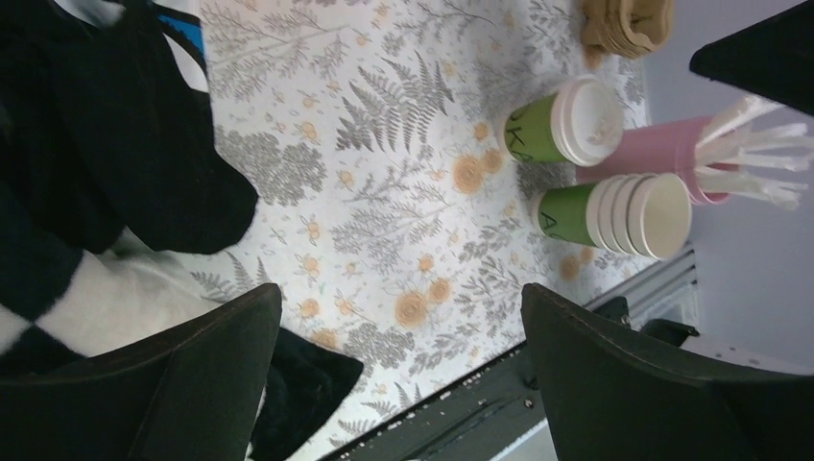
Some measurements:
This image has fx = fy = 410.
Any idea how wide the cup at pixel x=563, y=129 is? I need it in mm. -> roughly 81 mm
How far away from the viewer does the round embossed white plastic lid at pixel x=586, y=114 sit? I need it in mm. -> roughly 417 mm
